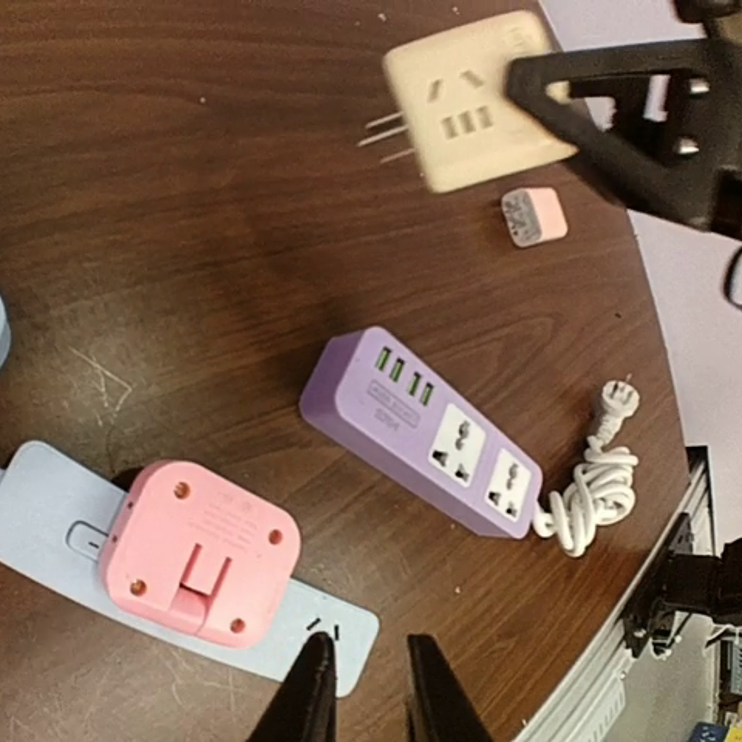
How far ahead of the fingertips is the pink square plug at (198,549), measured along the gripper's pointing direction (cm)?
About 6.3 cm along the axis.
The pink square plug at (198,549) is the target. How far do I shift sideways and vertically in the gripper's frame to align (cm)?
It's 5.8 cm to the left and 3.1 cm down in the gripper's frame.
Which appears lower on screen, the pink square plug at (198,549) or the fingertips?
In the picture, the fingertips appear lower than the pink square plug at (198,549).
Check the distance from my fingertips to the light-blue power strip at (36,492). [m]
Looks like 0.125 m.
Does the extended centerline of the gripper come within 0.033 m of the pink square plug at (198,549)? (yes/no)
No
